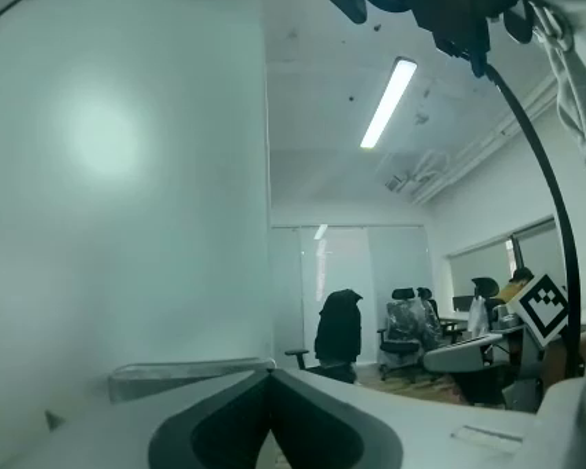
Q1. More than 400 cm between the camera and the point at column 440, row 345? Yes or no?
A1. No

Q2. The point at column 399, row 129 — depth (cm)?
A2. Roughly 291.6 cm

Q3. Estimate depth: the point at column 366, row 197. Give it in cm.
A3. Roughly 352.3 cm

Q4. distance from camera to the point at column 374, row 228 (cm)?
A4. Roughly 338.1 cm

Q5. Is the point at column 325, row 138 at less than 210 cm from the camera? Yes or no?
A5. No

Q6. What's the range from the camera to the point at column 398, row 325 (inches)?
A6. Roughly 99.4 in

